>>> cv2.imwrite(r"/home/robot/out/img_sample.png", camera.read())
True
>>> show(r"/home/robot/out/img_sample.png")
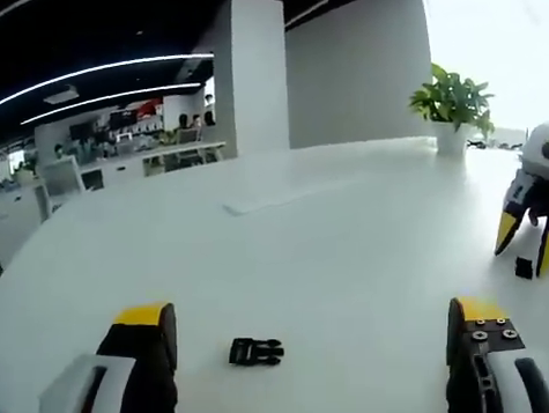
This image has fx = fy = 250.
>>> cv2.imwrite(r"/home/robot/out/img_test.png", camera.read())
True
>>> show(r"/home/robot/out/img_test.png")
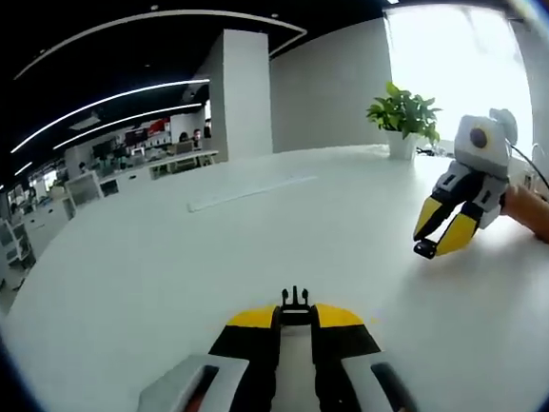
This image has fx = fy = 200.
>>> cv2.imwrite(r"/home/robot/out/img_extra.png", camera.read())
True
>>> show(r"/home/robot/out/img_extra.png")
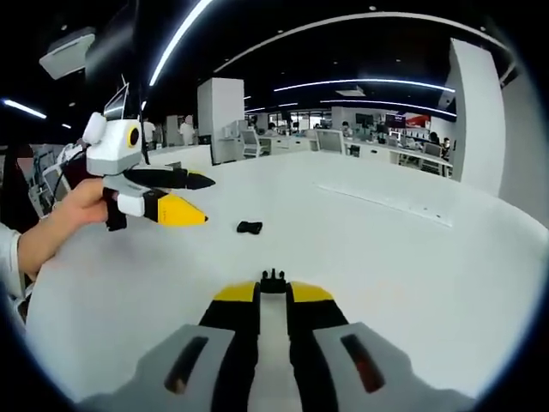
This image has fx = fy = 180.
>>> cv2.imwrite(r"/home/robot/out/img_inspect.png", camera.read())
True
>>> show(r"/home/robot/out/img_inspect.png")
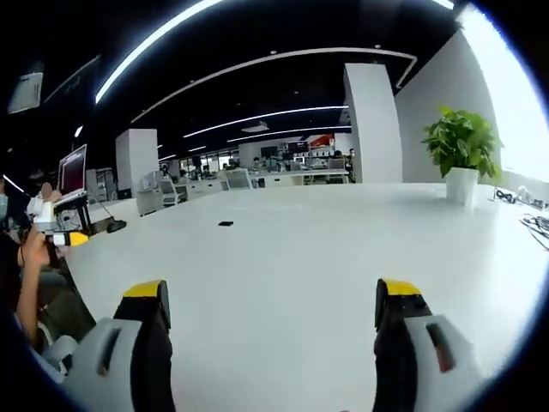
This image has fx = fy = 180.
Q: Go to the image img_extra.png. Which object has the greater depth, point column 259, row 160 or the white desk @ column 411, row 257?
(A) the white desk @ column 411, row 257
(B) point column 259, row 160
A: B
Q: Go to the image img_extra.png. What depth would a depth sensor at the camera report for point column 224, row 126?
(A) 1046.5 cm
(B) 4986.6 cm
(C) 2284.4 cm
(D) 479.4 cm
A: D
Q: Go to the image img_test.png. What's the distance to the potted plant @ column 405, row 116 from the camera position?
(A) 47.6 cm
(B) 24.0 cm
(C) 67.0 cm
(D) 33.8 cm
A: C
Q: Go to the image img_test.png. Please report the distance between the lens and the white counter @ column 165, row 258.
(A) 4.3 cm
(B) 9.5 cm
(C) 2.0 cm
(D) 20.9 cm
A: D
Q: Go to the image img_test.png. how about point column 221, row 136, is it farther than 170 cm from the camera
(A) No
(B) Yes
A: B
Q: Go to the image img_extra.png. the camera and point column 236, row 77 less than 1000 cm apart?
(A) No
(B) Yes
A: B
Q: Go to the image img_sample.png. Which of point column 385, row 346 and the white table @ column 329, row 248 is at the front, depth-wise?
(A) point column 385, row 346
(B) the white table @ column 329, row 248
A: A
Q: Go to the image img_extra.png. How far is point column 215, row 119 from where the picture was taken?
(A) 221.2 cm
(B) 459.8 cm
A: B
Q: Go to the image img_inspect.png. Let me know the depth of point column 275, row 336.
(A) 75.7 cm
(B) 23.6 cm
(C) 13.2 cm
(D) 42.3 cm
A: C
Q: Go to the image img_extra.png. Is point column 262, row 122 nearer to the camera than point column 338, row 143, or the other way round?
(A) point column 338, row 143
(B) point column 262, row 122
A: A
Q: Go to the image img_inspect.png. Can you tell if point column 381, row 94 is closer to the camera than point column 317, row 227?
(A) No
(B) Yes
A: A
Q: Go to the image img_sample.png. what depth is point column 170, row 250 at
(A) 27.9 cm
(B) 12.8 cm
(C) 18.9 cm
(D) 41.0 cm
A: A
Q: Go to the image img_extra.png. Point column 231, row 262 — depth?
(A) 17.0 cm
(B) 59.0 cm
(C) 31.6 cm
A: A
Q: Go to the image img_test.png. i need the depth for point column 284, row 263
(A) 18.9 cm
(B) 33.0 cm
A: A
